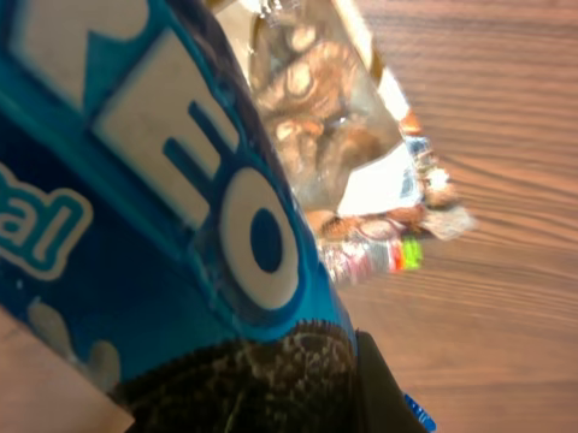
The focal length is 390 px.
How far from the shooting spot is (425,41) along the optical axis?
246 millimetres

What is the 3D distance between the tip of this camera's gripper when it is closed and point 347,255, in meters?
0.165

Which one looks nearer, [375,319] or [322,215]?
[322,215]

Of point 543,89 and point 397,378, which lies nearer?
point 543,89

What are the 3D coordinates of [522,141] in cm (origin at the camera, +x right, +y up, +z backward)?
(16.1, 5.2, -27.5)

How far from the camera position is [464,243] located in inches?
11.73

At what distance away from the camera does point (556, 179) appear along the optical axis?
28.8 centimetres

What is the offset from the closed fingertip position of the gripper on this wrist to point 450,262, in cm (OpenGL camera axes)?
(12.8, -0.1, -20.8)

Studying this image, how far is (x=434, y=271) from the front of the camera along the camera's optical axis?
304 millimetres

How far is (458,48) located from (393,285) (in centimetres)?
17.1

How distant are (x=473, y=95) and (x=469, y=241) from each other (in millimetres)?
106

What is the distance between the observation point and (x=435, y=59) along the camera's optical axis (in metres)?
0.251

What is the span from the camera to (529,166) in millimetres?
282

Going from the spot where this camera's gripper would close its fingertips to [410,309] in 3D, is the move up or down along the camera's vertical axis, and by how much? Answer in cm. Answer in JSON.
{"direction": "down", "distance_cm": 4.0}

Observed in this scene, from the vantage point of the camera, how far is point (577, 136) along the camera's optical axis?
0.279 metres

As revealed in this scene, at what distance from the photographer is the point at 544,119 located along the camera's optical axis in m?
0.272

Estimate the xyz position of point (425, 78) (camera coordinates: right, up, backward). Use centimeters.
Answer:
(8.8, 8.9, -25.4)

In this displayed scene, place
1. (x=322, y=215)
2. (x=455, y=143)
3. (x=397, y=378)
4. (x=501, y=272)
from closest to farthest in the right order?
(x=322, y=215) < (x=455, y=143) < (x=501, y=272) < (x=397, y=378)

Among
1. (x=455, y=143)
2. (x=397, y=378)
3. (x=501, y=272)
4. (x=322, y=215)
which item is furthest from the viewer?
(x=397, y=378)

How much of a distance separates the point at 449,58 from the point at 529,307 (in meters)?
0.212

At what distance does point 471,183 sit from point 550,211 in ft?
0.229

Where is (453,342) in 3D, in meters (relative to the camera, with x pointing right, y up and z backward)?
(0.137, -0.105, -0.329)

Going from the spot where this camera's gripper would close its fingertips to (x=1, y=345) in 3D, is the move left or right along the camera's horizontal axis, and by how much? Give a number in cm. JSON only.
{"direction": "left", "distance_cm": 21.7}

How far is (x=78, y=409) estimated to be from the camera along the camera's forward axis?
31.6cm

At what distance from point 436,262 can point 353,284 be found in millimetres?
65

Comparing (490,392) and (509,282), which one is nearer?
(509,282)

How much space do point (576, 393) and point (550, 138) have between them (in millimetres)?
248
